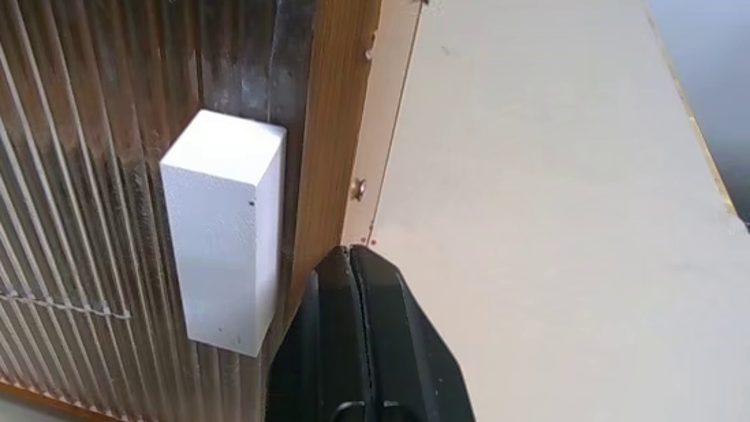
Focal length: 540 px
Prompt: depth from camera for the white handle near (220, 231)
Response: 3.6 inches

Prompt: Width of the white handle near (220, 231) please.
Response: 0.8 inches

